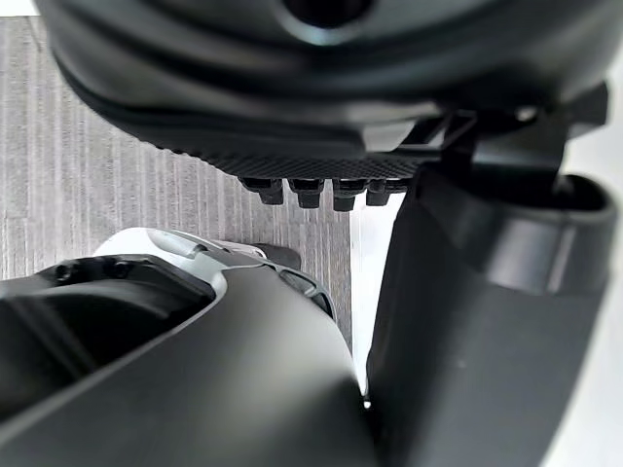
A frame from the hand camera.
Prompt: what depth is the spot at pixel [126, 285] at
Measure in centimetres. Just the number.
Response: 10

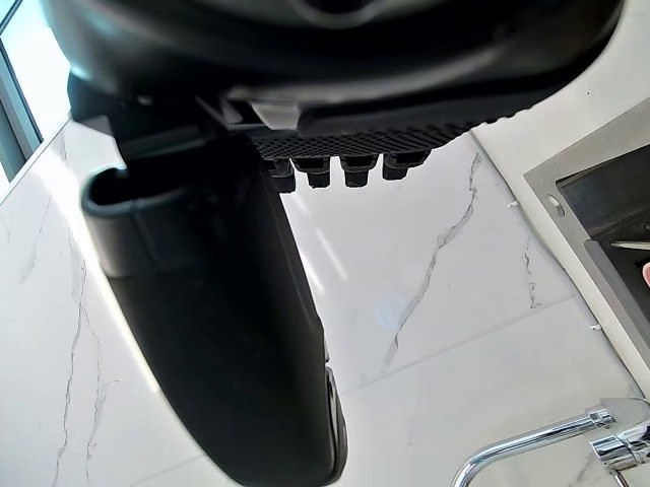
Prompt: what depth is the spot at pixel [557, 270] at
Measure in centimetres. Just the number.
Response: 42

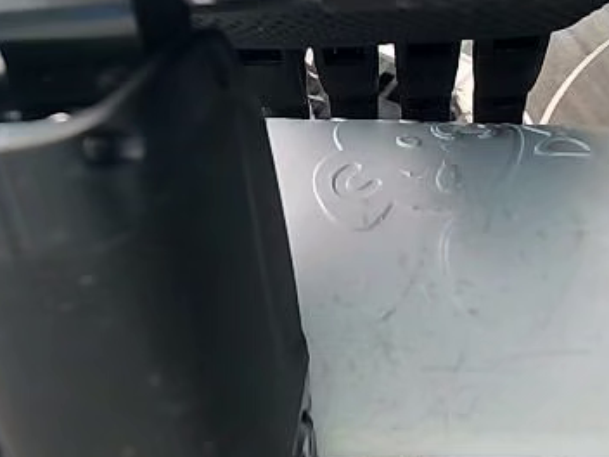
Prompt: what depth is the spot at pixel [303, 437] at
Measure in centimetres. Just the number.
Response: 8

